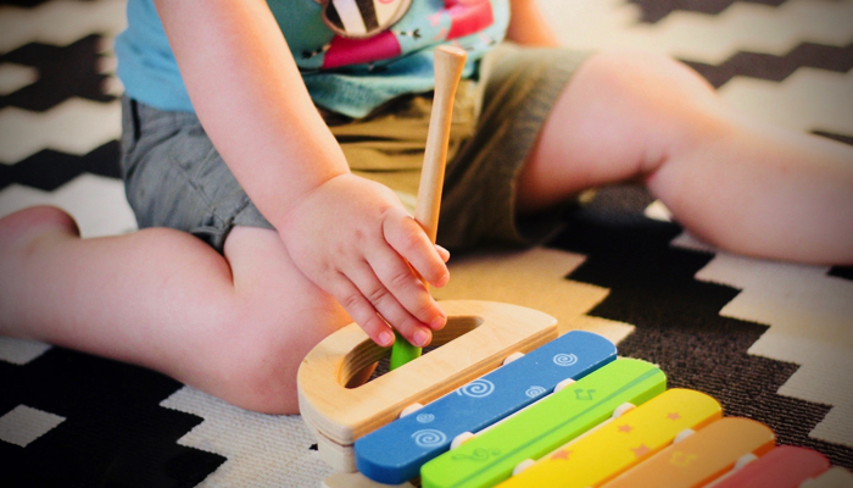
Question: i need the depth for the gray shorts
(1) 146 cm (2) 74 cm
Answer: 2

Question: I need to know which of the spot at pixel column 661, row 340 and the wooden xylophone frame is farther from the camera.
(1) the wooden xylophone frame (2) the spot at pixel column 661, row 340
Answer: 2

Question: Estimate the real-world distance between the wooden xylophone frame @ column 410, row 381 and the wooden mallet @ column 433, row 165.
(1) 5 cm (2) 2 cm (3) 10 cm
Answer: 3

